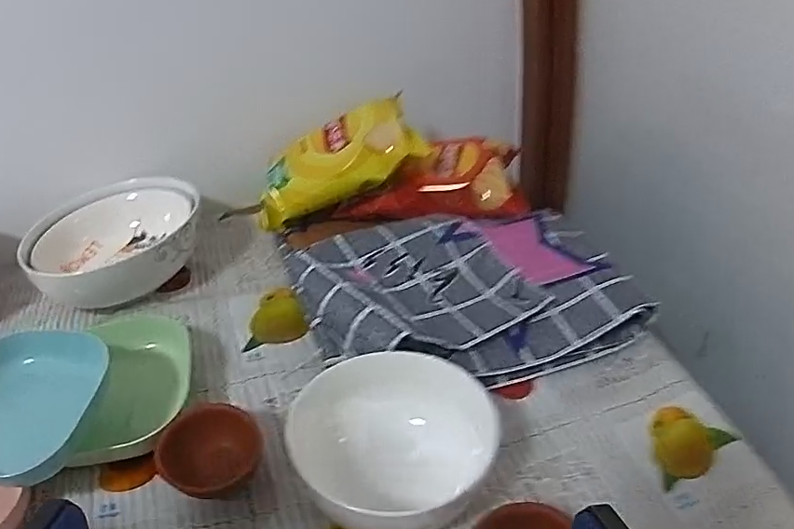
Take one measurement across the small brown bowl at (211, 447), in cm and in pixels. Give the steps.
Real span ≈ 7.0 cm
Edges: (173, 486), (247, 413)
Span in pixels = √((247 - 173)² + (486 - 413)²) = 104 px
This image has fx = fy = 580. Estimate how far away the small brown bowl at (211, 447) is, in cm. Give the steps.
Distance = focal length · real span / span in pixels = 580 · 7.0 / 104 = 39.0 cm
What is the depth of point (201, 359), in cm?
46.9
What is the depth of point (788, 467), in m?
0.422
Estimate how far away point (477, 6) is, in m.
0.597
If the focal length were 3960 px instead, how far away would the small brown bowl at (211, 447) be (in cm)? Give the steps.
Distance = focal length · real span / span in pixels = 3960 · 7.0 / 104 = 266.5 cm
